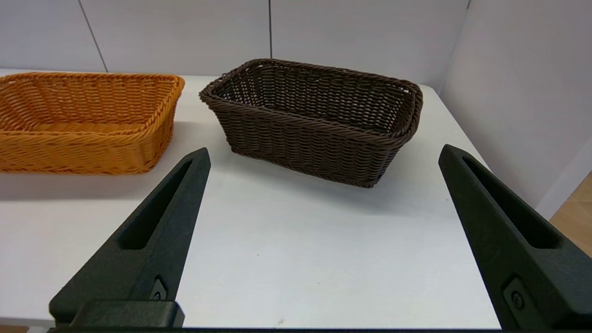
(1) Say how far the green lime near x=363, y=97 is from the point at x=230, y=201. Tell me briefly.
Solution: I don't see the green lime anywhere in the frame.
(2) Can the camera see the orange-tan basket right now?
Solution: Yes
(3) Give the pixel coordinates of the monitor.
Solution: No monitor in view, so I can't say.
